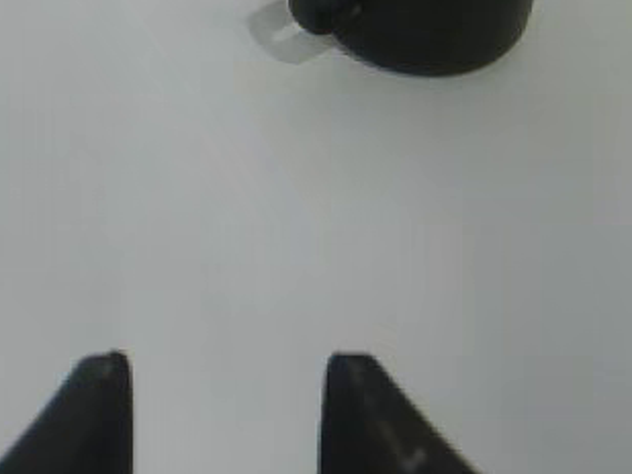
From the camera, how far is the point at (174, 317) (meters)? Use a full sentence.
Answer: From the lens, the point at (174, 317) is about 0.333 meters away.
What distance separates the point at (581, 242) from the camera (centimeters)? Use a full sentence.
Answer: The point at (581, 242) is at a depth of 37.2 centimeters.
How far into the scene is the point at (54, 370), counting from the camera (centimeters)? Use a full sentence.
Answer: Along the camera's viewing axis, the point at (54, 370) is 31.6 centimeters out.
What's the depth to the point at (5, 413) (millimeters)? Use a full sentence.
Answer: Seen from the camera, the point at (5, 413) lies at a depth of 305 millimeters.
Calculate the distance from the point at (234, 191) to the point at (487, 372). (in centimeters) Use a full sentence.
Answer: The point at (234, 191) and the point at (487, 372) are 10.9 centimeters apart.
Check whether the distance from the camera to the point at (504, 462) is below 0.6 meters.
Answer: Yes.
